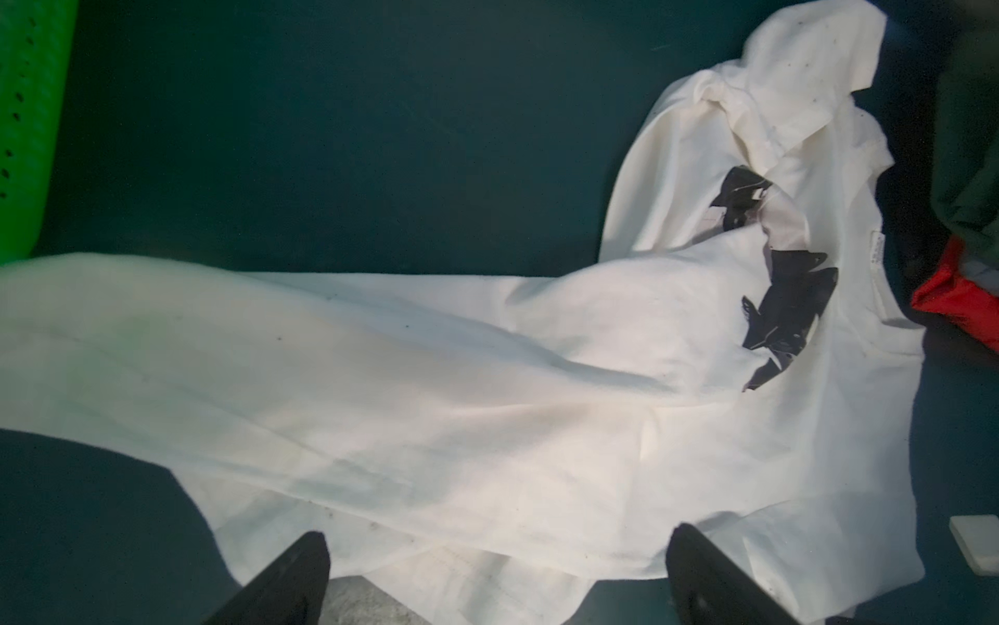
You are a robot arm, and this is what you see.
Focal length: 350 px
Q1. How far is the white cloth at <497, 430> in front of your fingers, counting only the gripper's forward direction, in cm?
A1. 9.6

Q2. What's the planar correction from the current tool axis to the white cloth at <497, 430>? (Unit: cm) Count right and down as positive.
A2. [0.4, 5.4]

